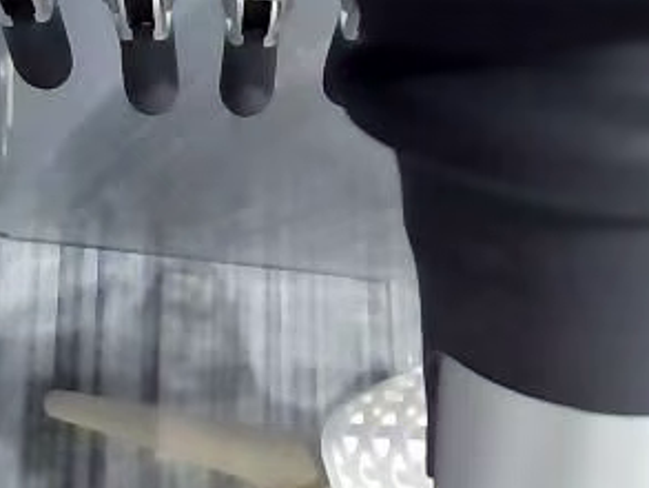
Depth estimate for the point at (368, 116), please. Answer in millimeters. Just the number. 66
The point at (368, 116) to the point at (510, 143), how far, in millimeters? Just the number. 15
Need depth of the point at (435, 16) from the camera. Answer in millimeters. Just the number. 56
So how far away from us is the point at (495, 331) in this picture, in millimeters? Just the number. 69
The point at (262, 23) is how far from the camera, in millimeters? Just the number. 158
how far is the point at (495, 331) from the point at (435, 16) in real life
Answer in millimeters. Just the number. 32
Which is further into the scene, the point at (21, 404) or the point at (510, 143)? point at (21, 404)
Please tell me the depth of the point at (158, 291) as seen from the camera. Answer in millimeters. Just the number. 668
